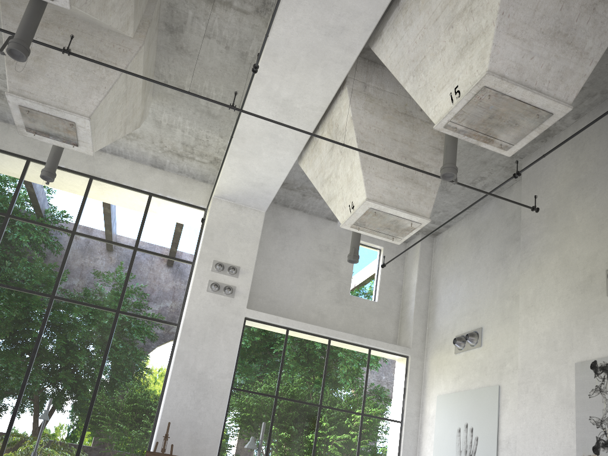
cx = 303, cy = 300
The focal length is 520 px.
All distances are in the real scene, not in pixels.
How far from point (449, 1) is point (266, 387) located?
23997 mm

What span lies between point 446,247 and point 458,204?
1.48 meters

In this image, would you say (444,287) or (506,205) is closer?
(506,205)

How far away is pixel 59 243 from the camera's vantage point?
2840 centimetres

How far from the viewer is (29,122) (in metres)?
7.81

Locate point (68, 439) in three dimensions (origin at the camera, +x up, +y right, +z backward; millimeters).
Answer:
(-13652, -23100, -51173)

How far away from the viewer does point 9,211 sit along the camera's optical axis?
40.7 ft

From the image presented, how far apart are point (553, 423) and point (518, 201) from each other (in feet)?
17.5

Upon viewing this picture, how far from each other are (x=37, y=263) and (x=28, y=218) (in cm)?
496

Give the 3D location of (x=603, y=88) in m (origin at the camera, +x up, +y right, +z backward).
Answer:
(3.69, 5.21, -9.07)

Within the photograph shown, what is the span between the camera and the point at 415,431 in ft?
43.9

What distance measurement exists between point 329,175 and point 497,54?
14.5 ft

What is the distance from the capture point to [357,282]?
1599 inches

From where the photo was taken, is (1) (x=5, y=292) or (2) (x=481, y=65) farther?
(1) (x=5, y=292)

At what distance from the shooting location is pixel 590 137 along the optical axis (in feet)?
30.9

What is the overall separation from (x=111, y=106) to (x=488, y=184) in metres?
8.42

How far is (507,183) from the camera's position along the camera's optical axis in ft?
39.9

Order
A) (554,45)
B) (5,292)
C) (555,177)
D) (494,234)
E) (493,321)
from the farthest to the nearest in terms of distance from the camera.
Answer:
1. (5,292)
2. (494,234)
3. (493,321)
4. (555,177)
5. (554,45)

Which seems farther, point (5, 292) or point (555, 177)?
point (5, 292)

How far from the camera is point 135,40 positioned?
26.7 ft

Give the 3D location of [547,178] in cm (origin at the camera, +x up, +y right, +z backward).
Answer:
(241, 481, -1031)

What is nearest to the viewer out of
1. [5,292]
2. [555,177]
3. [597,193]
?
[597,193]

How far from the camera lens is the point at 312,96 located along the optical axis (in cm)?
929
